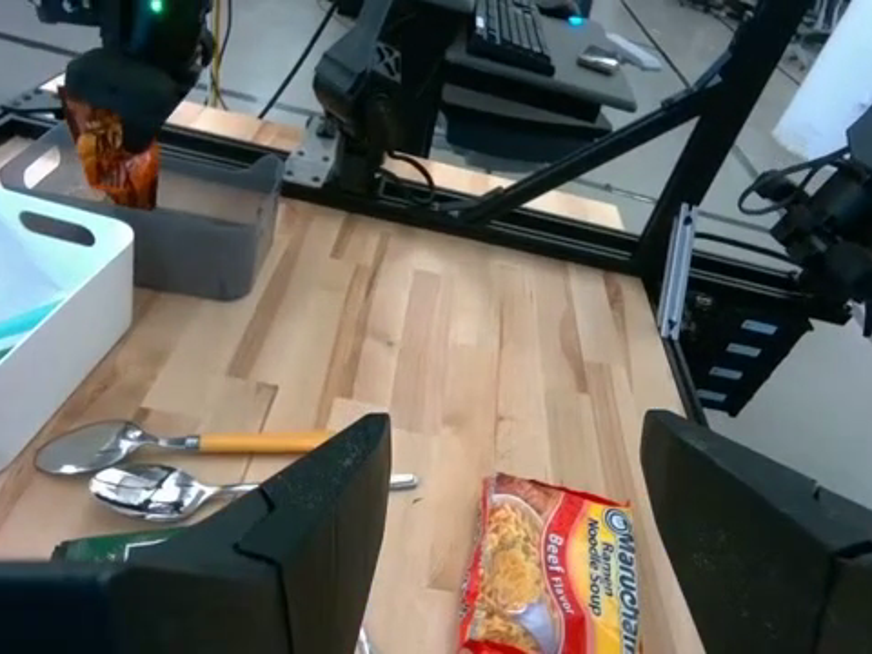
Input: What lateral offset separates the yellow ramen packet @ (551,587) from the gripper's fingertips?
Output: Right 0.04 metres
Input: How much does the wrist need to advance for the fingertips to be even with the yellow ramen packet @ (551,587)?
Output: 0.18 metres
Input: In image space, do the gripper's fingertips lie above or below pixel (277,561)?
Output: Above
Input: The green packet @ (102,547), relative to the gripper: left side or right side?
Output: Left
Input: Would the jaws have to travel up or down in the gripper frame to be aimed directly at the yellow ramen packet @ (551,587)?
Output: Down
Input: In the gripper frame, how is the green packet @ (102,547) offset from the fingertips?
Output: Left 0.20 metres, down 0.16 metres, forward 0.16 metres
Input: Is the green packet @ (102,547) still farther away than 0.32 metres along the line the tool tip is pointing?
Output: Nope
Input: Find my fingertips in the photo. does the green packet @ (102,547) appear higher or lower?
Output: Lower
